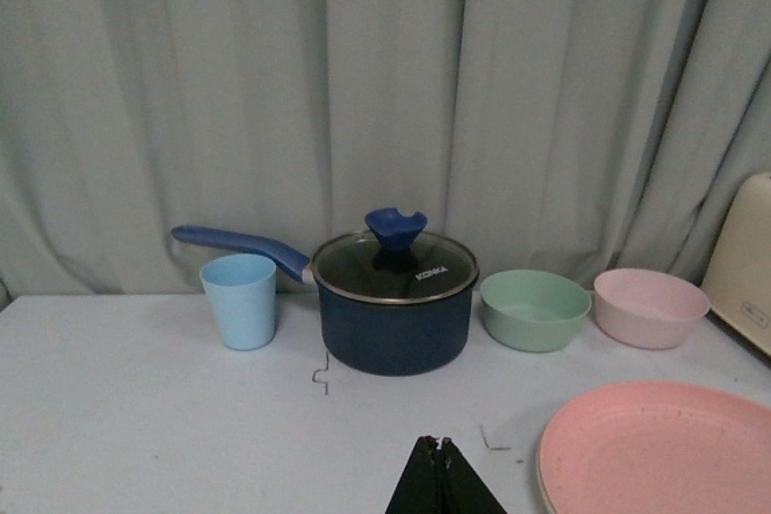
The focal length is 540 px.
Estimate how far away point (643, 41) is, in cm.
50.5
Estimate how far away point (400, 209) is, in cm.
60.4
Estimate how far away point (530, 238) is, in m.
0.625
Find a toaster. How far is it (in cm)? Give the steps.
Pixel: (754, 285)
Edge pixels: (753, 176), (753, 343)
Span in pixels = 343 − 176 = 167 px
Physical span ≈ 18.0 cm
Depth = focal length × physical span ÷ span in pixels = 540 × 18.0 ÷ 167 = 58.2 cm
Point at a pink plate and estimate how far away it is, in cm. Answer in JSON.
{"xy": [673, 482], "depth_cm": 40.9}
